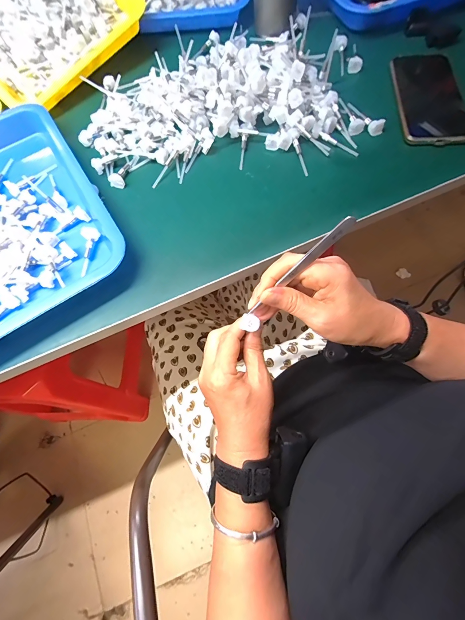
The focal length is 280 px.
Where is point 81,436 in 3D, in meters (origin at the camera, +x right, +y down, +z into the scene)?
(-0.527, 0.444, 0.982)

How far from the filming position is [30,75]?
0.429 meters

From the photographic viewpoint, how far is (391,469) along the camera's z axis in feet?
0.747

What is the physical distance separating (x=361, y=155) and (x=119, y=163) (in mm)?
317

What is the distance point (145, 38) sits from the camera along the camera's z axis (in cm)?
46.1

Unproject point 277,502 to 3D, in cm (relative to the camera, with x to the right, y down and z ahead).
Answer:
(4.7, 20.0, 29.2)

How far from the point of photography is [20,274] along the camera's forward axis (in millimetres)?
312

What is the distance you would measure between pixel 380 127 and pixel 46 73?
19.44 inches

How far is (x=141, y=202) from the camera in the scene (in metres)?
0.359

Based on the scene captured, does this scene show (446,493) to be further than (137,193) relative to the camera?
No

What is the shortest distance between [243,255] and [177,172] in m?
0.151

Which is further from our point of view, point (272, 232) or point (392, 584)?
point (272, 232)

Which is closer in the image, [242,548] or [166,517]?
[242,548]

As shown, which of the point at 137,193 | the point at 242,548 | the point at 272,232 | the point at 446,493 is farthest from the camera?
the point at 137,193

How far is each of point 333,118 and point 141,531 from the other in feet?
1.895

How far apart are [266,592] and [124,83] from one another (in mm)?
663

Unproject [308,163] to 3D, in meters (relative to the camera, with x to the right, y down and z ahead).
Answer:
(0.096, -0.183, 0.352)

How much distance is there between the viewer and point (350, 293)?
0.237 m

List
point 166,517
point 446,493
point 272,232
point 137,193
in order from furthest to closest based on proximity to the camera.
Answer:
point 166,517
point 137,193
point 272,232
point 446,493

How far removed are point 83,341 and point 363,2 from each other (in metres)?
0.602

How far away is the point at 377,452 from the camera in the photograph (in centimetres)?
24.2

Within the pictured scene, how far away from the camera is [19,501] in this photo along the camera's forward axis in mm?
973

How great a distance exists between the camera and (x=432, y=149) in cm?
34.5
